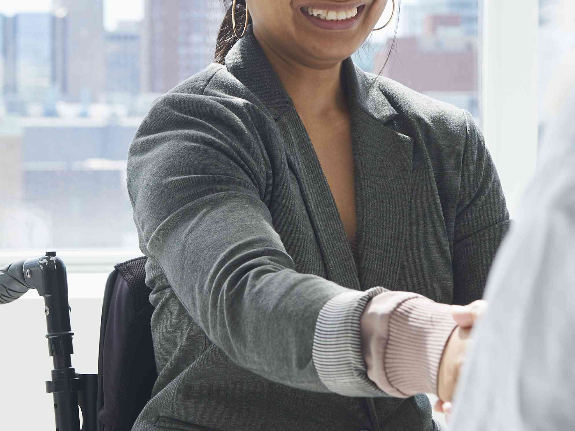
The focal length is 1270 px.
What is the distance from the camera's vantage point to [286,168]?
1339mm

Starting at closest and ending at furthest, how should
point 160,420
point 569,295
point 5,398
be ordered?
1. point 569,295
2. point 160,420
3. point 5,398

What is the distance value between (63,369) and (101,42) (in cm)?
102

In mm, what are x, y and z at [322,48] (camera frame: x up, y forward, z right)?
(189, 1437, 39)

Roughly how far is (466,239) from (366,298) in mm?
529

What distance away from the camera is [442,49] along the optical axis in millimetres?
2446

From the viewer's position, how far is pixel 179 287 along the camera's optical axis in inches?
44.8

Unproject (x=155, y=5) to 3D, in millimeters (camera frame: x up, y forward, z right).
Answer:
(387, 2340, -243)

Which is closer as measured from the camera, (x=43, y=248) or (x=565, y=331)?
(x=565, y=331)

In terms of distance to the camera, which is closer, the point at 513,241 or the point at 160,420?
the point at 513,241

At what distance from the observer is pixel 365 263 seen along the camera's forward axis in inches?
53.5

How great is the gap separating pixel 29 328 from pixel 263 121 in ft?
3.07

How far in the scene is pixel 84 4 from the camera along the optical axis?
2315mm

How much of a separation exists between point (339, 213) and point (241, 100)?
161 mm

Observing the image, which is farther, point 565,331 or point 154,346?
point 154,346

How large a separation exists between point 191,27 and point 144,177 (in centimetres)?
114

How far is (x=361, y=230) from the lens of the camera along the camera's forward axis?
1.37 meters

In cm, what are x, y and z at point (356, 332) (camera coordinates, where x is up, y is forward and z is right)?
(-9, 95, 5)

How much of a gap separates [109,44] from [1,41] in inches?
7.7

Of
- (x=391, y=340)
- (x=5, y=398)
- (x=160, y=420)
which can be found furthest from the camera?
(x=5, y=398)

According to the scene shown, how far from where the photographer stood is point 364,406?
4.30ft

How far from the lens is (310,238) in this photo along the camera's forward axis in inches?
52.1

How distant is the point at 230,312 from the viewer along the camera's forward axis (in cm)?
105
